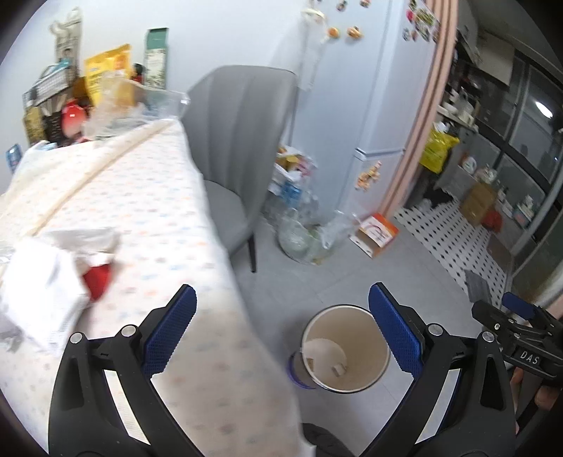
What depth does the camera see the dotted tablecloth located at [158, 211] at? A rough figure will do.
Around 25 centimetres.
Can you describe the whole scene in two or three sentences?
A table with a pale patterned cover fills the left side, with crumpled white material and various packages on it, and a grey chair stands beside it. Behind are a pale fridge decorated with magnets and some plastic bags on the floor, and through an opening on the right is a cluttered area with a patterned floor. Black gripper parts stick into view at the bottom and right.
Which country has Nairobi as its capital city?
Kenya
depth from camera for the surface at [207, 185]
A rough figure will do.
Around 81 centimetres.
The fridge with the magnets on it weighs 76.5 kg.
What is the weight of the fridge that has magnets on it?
76.5 kg
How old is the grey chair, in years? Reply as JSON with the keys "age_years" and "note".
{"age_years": null, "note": "The chair's age can't be told from a photo."}
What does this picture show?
It shows a cluttered room with a patterned table, a grey chair, a fridge with magnets and a round bin on the grey floor, with black gripper parts in the foreground.
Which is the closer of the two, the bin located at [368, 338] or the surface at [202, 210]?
The surface at [202, 210].
